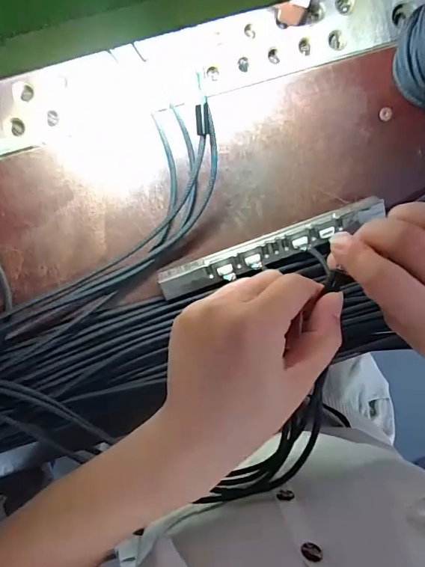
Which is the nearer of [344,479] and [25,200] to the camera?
[344,479]

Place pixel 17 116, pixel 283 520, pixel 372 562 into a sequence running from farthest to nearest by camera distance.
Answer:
1. pixel 17 116
2. pixel 283 520
3. pixel 372 562

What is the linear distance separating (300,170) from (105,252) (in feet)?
0.534

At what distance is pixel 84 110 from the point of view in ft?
1.004

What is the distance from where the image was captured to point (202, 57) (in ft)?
1.013

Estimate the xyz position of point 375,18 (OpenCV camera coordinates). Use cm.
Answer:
(12.4, -20.2, 31.8)

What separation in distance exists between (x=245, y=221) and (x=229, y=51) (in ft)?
0.410

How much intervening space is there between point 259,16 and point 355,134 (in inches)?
4.45

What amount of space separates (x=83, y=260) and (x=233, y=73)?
0.180 m

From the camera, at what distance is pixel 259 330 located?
0.654ft

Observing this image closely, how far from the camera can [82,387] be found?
31.0 cm

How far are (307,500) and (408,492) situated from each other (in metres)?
0.061

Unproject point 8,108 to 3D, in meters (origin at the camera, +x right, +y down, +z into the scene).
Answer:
(-0.146, -0.125, 0.300)

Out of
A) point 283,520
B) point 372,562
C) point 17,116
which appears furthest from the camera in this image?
point 17,116

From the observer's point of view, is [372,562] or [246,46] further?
[246,46]

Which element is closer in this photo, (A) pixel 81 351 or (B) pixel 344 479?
(B) pixel 344 479

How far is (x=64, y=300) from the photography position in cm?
31.7

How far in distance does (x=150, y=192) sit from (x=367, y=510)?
0.834 feet

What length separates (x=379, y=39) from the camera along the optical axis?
0.320 metres

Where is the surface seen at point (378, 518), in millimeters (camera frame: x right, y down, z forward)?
(96, 135, 240)

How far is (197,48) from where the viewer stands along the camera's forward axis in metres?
0.307

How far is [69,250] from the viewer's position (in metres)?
0.314

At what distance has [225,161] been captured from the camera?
318 mm
